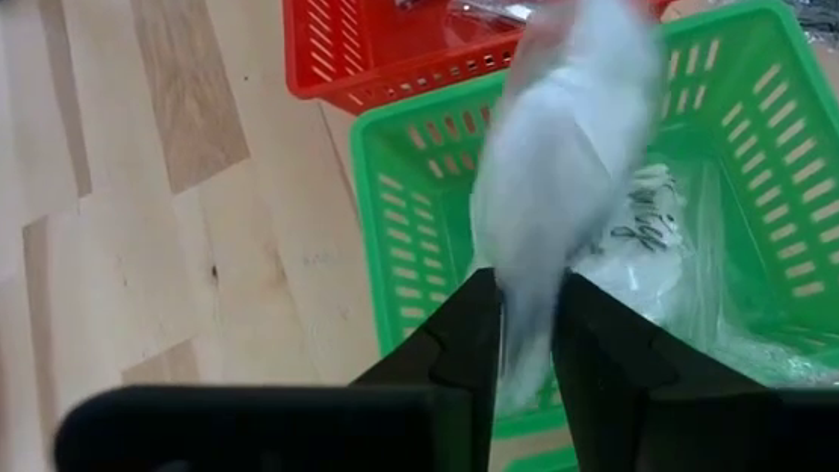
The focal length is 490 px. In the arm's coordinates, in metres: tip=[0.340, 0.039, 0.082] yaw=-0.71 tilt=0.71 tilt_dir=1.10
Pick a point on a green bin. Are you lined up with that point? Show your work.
Green bin: at (835, 295)
Where the gripper would land, going straight down: (525, 285)
Offset right in the image ≈ 0.093 m
Offset up in the image ≈ 0.004 m
Image right, in the arm's axes = (cos(yaw), sin(yaw)) = (cos(-0.71), sin(-0.71)) = (0.758, -0.652)
Image up, in the arm's axes = (-sin(yaw), cos(yaw)) = (0.652, 0.758)
Move = offset right · image right + offset up · image up = 0.093 · (0.758, -0.652) + 0.004 · (0.652, 0.758) = (0.073, -0.058) m
Goal = tip + move = (0.340, 0.039) + (0.073, -0.058) = (0.413, -0.019) m
Length of the move = √(0.073² + (-0.058)²) = 0.093 m
Lined up (within 0.02 m)? 0.093 ≥ 0.02, so no
